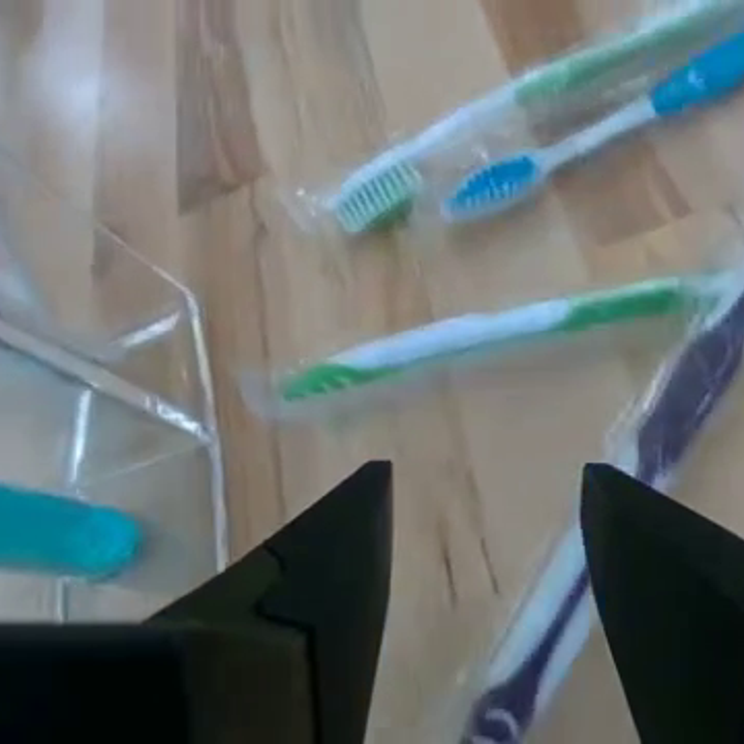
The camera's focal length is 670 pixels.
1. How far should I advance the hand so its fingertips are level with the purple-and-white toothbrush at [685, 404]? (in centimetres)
3.2 cm
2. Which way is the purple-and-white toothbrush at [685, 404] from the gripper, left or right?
right
